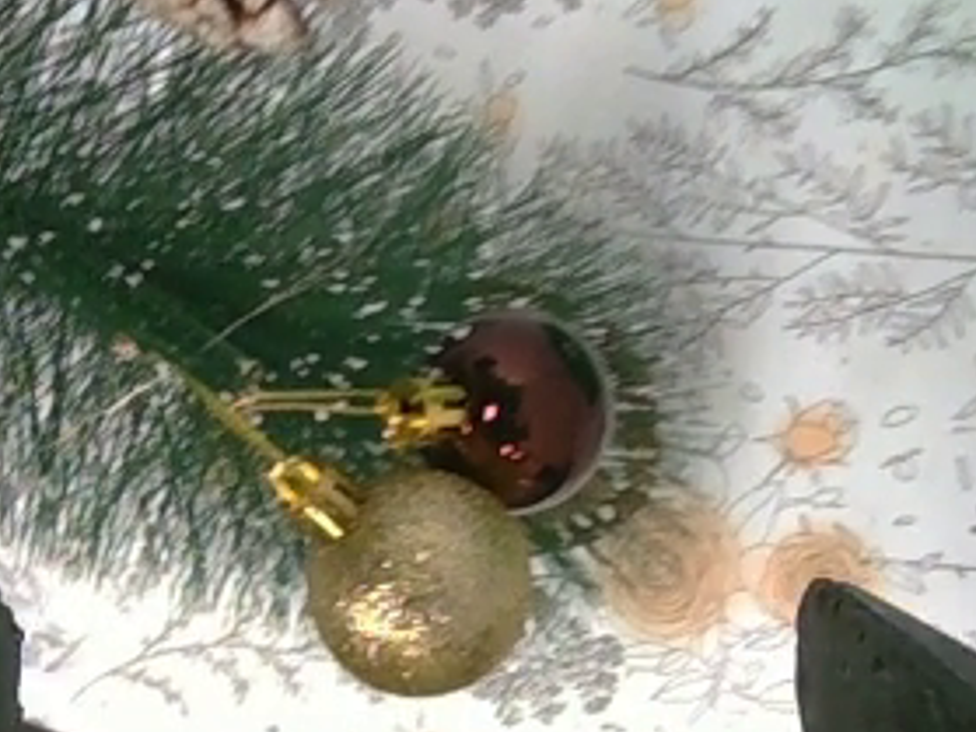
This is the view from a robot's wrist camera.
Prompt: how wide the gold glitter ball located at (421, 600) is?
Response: The gold glitter ball located at (421, 600): about 3.6 cm.

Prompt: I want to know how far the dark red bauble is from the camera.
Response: The dark red bauble sits about 23.0 cm away.

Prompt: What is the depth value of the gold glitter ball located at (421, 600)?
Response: Roughly 21.6 cm.

